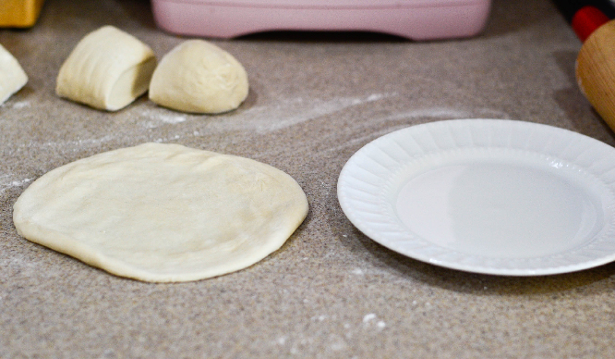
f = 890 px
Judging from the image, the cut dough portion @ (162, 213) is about 17.5 centimetres long.
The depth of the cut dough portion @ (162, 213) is 53.3 centimetres.
